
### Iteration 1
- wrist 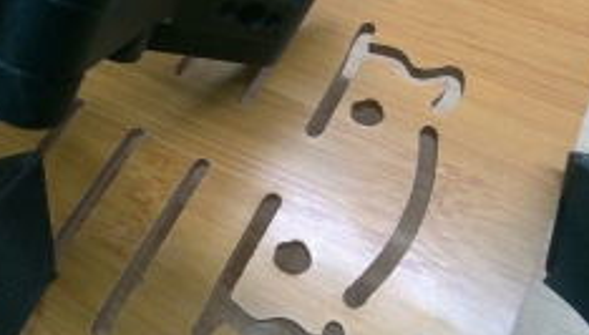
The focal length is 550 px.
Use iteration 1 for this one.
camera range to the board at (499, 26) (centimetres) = 10

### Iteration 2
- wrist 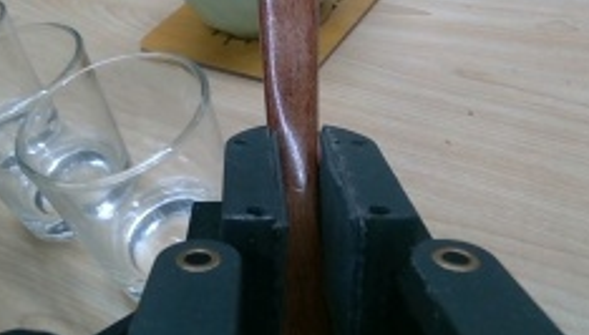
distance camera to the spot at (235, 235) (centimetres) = 7
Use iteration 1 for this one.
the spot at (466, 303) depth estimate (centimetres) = 8
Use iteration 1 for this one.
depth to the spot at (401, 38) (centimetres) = 10
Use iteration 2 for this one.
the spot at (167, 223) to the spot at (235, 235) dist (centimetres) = 13
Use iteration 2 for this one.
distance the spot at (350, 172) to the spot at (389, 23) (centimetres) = 29
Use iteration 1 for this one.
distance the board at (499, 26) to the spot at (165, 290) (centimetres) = 7
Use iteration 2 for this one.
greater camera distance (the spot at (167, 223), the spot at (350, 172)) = spot at (167, 223)
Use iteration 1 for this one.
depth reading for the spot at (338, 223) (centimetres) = 9
